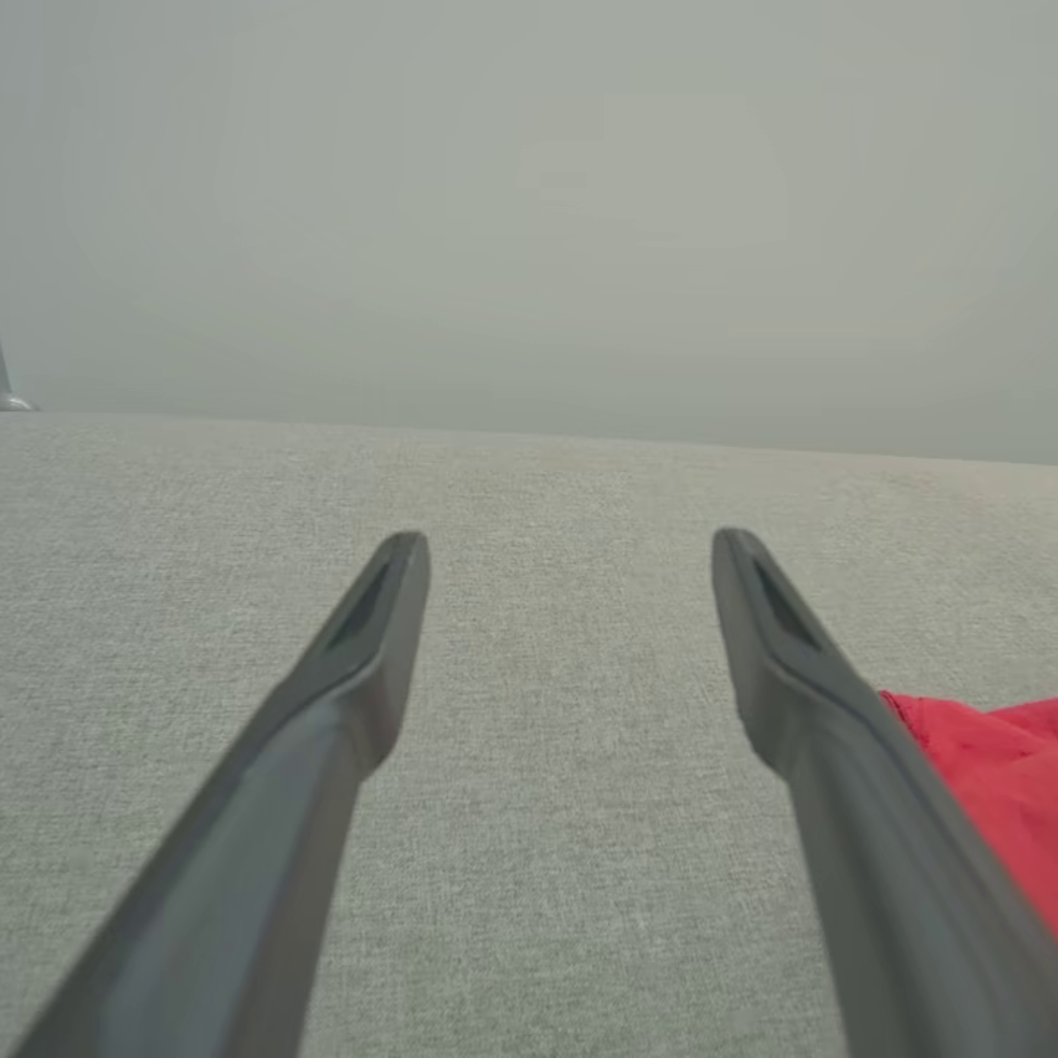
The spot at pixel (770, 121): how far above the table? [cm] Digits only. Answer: 17.6
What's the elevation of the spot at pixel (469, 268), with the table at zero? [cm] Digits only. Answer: 3.1
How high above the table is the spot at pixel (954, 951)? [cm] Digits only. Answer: 14.3
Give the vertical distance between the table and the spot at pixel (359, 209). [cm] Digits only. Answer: 7.0
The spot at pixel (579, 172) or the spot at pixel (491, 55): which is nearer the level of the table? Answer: spot at pixel (579, 172)
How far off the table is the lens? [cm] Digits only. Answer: 19.9
